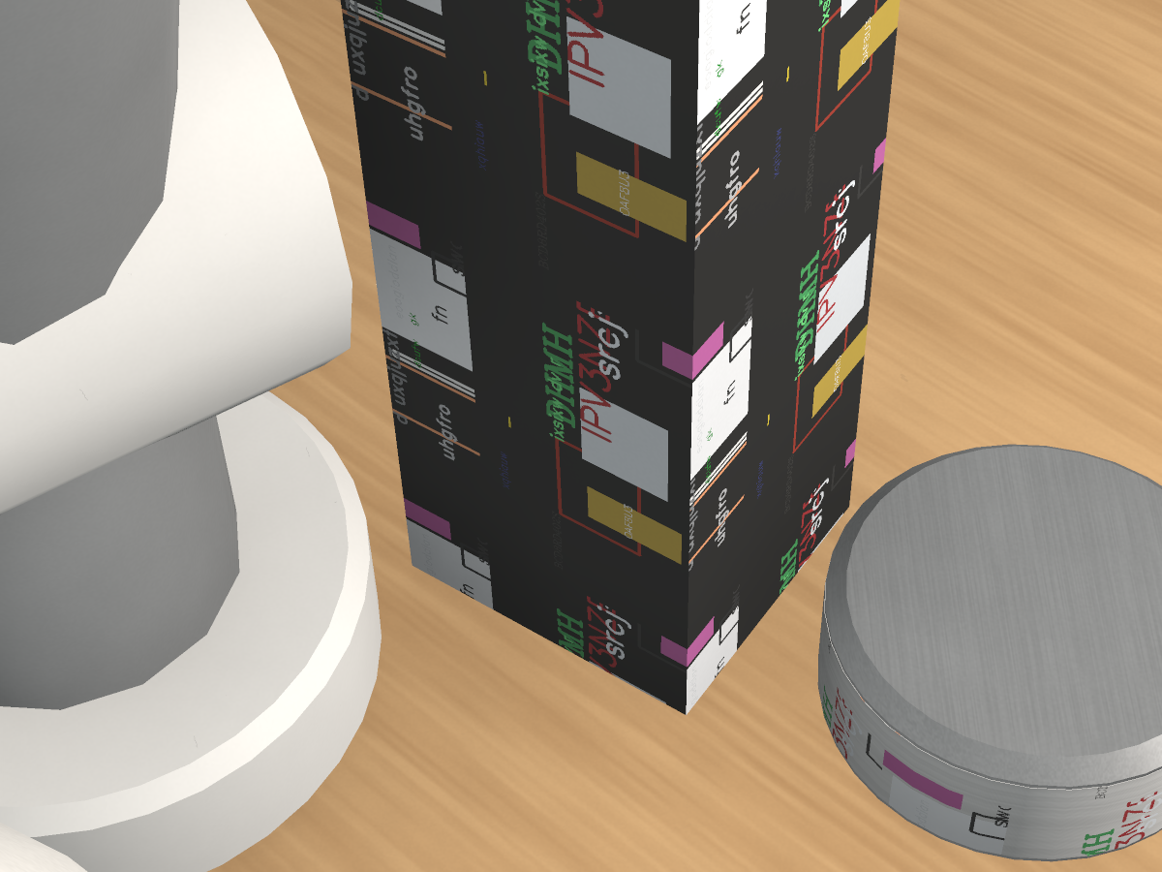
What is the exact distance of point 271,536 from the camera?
47.5 cm

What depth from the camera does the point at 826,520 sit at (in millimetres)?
510

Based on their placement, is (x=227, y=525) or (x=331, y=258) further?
(x=227, y=525)

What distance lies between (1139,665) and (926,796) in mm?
48

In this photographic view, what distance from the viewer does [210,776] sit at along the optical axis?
0.440m

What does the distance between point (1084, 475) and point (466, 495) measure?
0.128 m

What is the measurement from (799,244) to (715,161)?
53 mm

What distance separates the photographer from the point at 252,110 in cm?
37.5

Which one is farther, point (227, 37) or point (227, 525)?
point (227, 525)

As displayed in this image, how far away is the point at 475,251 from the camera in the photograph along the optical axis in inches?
16.52

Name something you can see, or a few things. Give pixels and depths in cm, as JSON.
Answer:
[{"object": "can", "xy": [1003, 651], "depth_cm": 45.1}]

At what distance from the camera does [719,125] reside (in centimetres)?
37.0

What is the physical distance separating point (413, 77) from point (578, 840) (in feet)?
0.527

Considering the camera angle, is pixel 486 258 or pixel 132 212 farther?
pixel 486 258

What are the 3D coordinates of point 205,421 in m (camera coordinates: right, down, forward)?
(-0.070, -0.003, 0.434)

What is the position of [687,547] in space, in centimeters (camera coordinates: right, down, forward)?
(2.0, 2.1, 44.3)

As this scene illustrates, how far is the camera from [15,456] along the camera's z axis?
378 millimetres

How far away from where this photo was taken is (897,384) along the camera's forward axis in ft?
1.789
